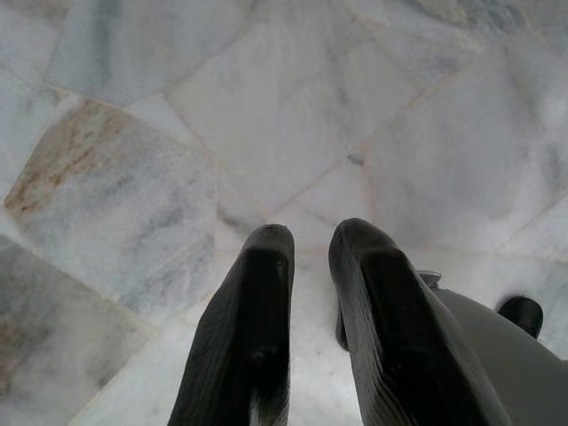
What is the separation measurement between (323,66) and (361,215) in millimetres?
297

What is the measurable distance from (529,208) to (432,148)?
0.211 metres

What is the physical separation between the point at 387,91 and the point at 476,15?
233mm

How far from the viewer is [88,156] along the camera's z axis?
70.4 cm

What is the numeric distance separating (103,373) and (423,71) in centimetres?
84.3

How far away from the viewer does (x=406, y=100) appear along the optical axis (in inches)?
27.16

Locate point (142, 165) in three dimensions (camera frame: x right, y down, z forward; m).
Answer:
(-0.281, -0.090, 0.698)

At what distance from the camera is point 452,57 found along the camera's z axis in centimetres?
69.5

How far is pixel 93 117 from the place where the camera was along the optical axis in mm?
707

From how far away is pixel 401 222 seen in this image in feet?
2.217

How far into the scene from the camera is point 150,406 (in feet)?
2.229

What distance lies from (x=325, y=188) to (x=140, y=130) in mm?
375

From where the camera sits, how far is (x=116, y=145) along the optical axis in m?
0.702

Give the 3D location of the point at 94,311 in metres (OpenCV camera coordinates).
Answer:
(-0.370, 0.192, 0.689)

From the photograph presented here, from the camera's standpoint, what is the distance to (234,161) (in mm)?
692

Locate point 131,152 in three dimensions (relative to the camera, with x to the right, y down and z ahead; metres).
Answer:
(-0.303, -0.116, 0.700)

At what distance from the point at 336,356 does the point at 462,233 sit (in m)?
0.326

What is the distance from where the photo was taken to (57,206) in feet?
2.299
